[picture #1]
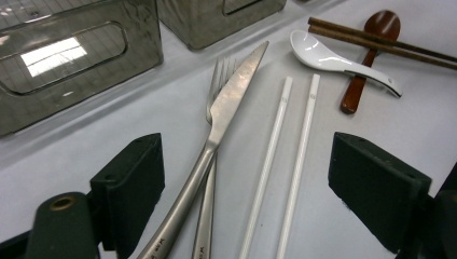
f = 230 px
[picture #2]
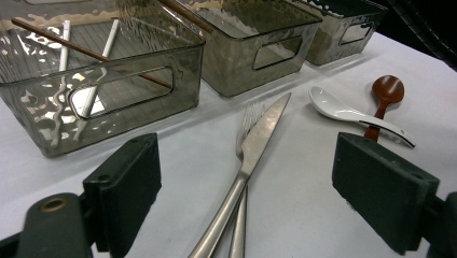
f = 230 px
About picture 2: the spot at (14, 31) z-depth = 318 mm
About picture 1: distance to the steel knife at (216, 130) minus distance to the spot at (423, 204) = 123 mm
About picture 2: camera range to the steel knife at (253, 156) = 208 mm
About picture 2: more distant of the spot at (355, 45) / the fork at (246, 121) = the spot at (355, 45)
